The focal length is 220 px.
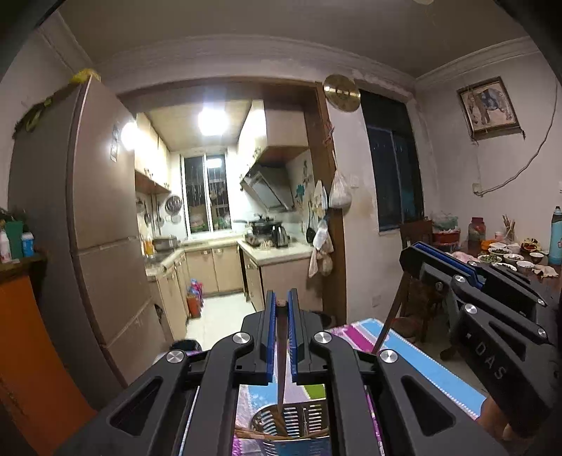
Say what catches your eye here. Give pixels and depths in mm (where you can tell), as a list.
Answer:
- table (438, 371): 358 mm
- dark wooden chopstick (281, 354)
- utensil holder (291, 421): 256 mm
- brown-fronted refrigerator (102, 210): 654 mm

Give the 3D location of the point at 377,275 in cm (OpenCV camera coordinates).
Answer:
(80.8, 30.3, 166.3)

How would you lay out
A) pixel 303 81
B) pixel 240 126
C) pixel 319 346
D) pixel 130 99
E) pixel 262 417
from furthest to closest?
pixel 240 126 → pixel 303 81 → pixel 130 99 → pixel 262 417 → pixel 319 346

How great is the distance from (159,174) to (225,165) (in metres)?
1.315

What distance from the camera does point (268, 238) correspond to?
219.8 cm

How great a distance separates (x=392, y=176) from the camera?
1755 millimetres

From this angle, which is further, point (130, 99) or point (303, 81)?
point (303, 81)

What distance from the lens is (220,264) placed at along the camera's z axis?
2.976 m

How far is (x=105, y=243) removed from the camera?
0.669m

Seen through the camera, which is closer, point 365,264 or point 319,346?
point 319,346

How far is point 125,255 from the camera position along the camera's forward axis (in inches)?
32.93

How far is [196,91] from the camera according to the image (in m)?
1.201

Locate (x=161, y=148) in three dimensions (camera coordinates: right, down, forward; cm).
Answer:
(-159.9, -121.8, 241.9)

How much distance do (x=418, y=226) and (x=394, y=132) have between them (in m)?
0.966

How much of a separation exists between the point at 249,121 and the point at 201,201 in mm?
1689

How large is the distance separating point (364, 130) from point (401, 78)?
41.23 inches

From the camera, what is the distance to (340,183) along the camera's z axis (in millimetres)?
1429

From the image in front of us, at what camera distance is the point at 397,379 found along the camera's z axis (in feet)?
0.168
